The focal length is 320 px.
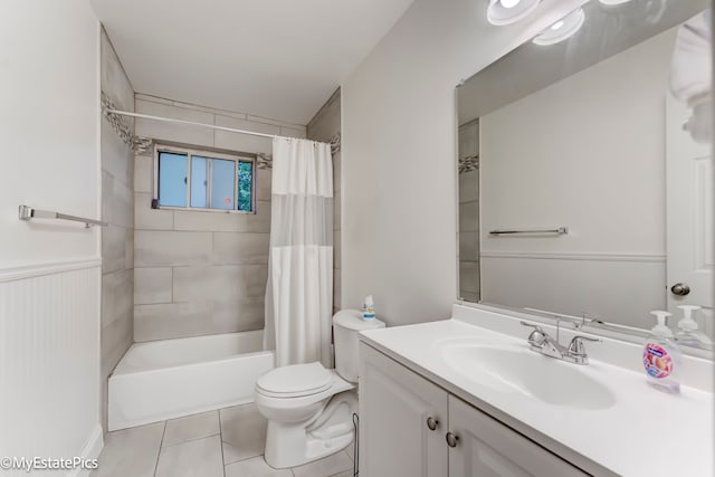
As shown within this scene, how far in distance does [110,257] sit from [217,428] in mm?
1216

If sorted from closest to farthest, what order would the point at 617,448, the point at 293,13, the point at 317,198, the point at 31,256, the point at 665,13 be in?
the point at 617,448 → the point at 665,13 → the point at 31,256 → the point at 293,13 → the point at 317,198

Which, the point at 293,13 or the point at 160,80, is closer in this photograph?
the point at 293,13

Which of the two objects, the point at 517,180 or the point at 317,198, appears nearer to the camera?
the point at 517,180

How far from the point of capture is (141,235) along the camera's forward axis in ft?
8.48

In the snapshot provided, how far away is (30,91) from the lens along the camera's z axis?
1074 millimetres

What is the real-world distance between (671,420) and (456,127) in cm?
116

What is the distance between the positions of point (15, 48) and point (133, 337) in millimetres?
2209

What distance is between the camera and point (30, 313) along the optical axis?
3.41 feet

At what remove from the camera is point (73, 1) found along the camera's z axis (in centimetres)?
143

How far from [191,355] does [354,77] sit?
2.60m

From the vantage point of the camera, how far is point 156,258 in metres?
2.64

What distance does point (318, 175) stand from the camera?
2.39 meters

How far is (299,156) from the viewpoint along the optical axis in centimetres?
233

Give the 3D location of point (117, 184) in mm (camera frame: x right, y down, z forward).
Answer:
(-1573, -352, 2078)

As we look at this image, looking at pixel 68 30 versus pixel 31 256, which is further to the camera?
pixel 68 30

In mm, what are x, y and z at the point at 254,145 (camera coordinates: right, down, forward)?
(-973, -873, 2980)

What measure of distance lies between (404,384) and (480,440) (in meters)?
0.28

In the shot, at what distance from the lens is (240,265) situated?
296 centimetres

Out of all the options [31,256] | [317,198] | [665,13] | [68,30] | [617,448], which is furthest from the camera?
[317,198]

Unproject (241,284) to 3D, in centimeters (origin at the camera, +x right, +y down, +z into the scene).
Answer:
(-108, 43, 296)

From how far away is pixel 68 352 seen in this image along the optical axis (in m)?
1.34

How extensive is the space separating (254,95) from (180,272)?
162 centimetres
